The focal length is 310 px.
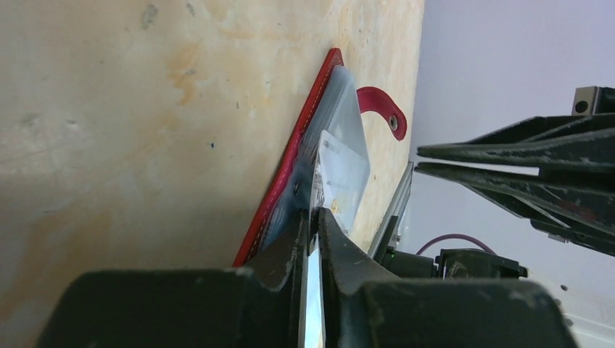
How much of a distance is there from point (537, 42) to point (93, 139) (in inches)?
25.11

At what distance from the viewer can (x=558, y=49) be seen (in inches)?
19.54

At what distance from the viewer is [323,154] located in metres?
0.14

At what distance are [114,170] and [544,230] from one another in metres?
0.20

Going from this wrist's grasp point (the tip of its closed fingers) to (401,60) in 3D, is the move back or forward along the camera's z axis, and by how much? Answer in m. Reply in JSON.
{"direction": "forward", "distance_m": 0.221}

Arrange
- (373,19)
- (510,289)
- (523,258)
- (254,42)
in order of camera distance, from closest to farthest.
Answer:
1. (510,289)
2. (254,42)
3. (373,19)
4. (523,258)

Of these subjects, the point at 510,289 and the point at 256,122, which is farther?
the point at 256,122

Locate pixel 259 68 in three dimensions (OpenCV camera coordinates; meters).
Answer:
(-0.019, -0.037, 0.109)

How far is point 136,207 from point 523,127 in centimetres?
17.4

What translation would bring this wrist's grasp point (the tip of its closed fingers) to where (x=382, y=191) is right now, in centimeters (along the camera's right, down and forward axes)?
(8.3, 0.1, 22.5)

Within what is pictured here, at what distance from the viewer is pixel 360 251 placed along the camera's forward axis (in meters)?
0.09

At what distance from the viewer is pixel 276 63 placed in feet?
0.39

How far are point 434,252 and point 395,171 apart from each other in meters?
0.36

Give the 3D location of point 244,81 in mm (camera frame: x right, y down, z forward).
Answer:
(-22, -30, 102)

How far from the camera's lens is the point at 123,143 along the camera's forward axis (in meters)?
0.07

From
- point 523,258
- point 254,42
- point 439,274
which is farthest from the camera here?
point 523,258

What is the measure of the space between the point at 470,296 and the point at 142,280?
0.03 meters

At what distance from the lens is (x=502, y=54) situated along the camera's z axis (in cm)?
53.0

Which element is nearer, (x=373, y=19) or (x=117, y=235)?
(x=117, y=235)

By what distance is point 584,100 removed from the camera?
0.16m

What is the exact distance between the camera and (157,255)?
0.261 ft

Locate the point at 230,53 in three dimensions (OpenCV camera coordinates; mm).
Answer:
(-25, -36, 94)

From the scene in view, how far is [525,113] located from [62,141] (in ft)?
2.15

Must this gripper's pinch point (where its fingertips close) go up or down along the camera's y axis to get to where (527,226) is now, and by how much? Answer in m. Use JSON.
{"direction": "down", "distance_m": 0.084}

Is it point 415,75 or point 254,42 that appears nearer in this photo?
point 254,42

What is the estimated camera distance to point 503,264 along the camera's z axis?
0.34 meters

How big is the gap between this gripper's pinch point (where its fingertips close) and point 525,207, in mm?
110
